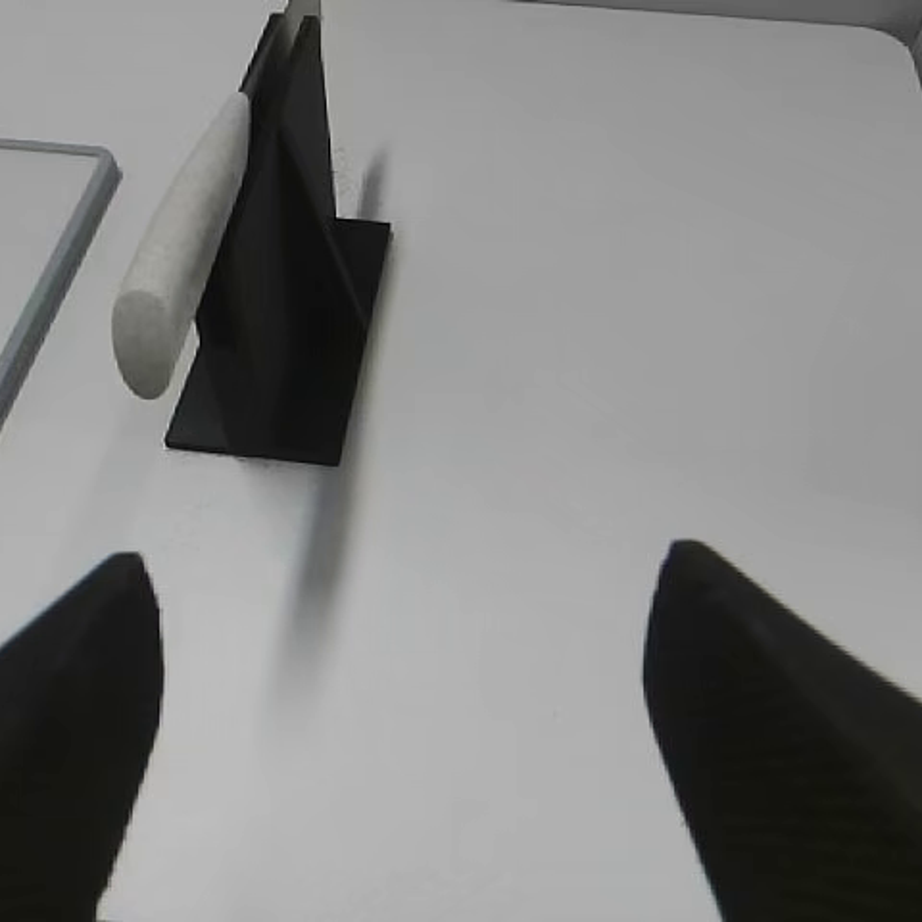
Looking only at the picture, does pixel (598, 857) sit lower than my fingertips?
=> yes
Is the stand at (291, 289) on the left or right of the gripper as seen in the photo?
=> left
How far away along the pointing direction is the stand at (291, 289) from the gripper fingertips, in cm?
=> 29.8 cm
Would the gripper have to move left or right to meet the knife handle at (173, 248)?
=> left
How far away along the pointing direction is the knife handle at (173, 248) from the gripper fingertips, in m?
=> 0.177 m
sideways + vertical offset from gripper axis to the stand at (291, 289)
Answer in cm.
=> left: 4.6 cm, down: 4.2 cm
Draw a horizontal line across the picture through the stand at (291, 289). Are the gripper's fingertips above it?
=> no
